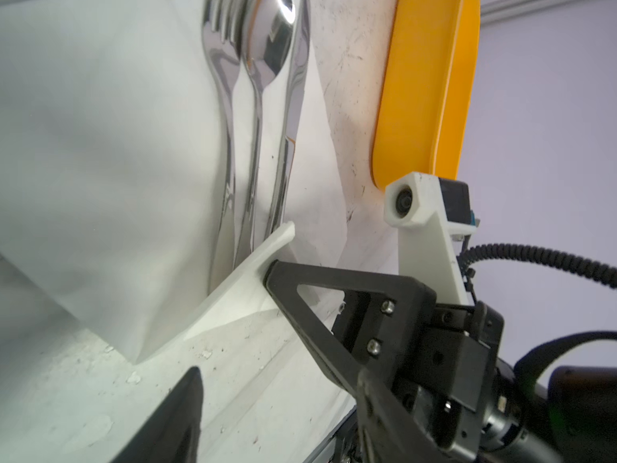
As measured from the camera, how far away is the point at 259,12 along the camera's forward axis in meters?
0.139

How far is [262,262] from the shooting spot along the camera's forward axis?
0.489ft

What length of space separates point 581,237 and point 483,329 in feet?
1.985

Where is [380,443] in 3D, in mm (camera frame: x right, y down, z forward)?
(20, 57, 80)

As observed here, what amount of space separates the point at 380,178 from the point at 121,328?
272 millimetres

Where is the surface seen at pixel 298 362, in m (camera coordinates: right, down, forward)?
(-0.010, 0.107, 0.235)

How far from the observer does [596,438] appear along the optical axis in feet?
0.444

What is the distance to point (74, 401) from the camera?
9.6 cm

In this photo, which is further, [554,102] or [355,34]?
[554,102]

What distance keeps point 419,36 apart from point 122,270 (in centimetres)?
31.9

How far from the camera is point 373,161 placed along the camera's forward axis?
1.009 ft

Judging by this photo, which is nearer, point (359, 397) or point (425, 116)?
point (359, 397)

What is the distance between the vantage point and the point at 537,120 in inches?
23.56

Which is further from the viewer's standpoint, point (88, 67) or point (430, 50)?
point (430, 50)

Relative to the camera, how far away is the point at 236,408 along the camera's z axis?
0.175 m

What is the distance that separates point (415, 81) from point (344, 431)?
0.389 meters

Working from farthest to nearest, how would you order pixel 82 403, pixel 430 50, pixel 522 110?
pixel 522 110 → pixel 430 50 → pixel 82 403

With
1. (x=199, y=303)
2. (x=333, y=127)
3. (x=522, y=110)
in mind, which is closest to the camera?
(x=199, y=303)

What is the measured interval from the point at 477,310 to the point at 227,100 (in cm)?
15.7

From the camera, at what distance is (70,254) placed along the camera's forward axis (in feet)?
0.289

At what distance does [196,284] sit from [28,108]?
0.090 meters

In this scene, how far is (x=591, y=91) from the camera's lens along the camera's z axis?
22.14 inches

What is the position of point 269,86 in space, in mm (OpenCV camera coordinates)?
(-24, -80, 158)
